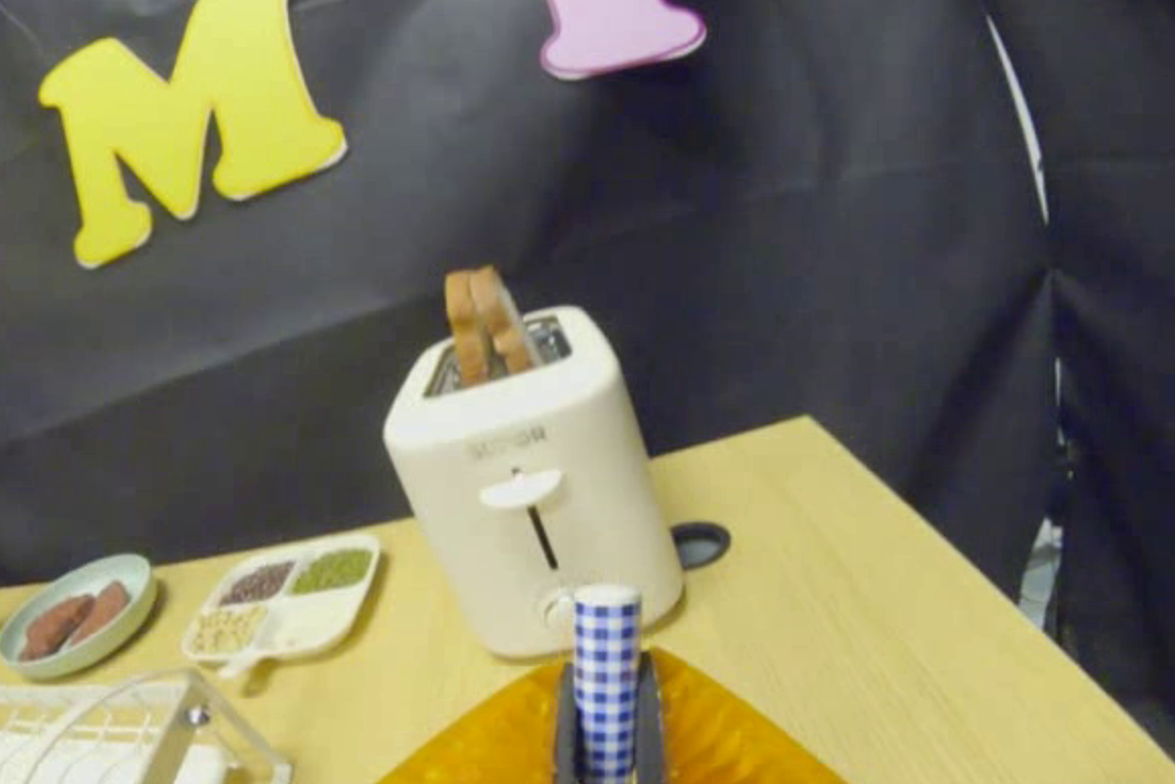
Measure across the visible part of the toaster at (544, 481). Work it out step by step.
Physical size ≈ 12.0 cm
Opposite edges: (417, 521), (646, 451)
Size in pixels = √((646 − 417)² + (521 − 451)²) = 239 px
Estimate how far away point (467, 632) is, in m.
0.393
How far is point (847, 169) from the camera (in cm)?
59.5
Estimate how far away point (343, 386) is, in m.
0.610
